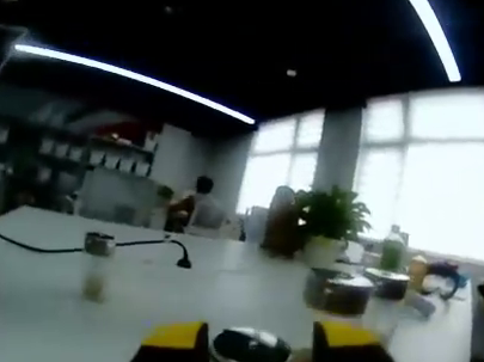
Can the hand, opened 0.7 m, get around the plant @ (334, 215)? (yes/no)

Yes.

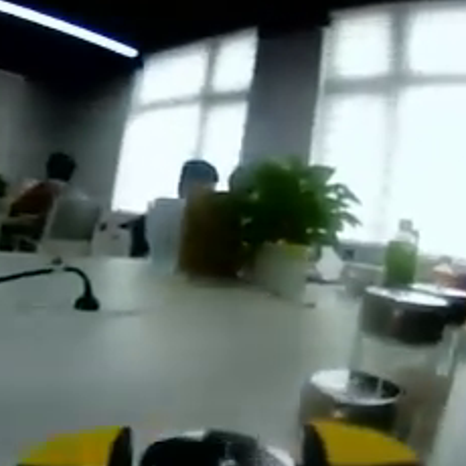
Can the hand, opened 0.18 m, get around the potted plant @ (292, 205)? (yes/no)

No.

